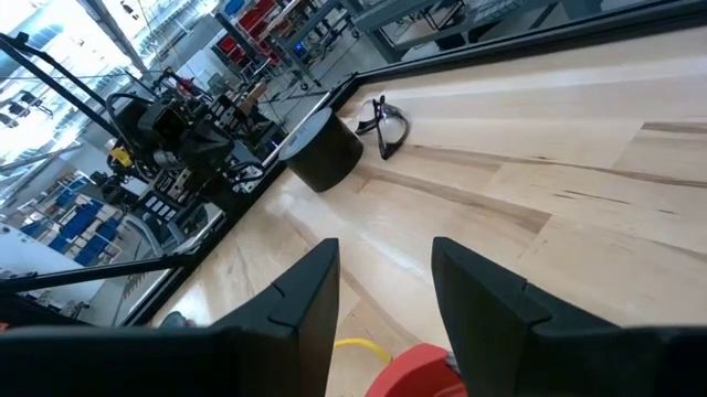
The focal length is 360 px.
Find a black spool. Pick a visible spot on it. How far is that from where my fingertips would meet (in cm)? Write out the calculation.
Where the fingertips would meet: at (386, 256), depth ~ 10.9 cm
Black spool: at (323, 152), depth ~ 48.9 cm
Ahead = object depth - fingertip depth = 48.9 - 10.9 = 38.0 cm
Right of the fingertips ~ -5.0 cm
Down from the fingertips ~ -7.7 cm
Straight-line distance = sqrt(ahead**2 + right**2 + down**2) = sqrt(38.0**2 + (-5.0)**2 + (-7.7)**2) = 39.1 cm
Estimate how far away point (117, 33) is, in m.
3.85
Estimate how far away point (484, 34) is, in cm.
235.9
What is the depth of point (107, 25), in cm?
380.3
